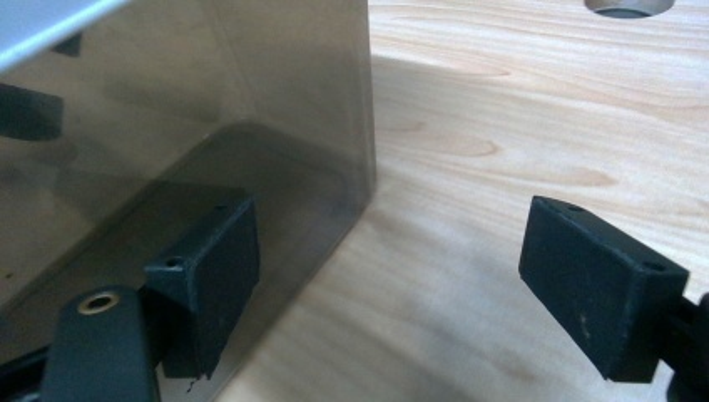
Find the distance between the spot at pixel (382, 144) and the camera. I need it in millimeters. 195
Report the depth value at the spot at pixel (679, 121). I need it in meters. 0.168
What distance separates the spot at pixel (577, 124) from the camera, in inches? 7.0
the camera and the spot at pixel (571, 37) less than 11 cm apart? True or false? false
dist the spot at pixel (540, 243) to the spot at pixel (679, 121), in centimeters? 13.9
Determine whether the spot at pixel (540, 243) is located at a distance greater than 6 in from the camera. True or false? false
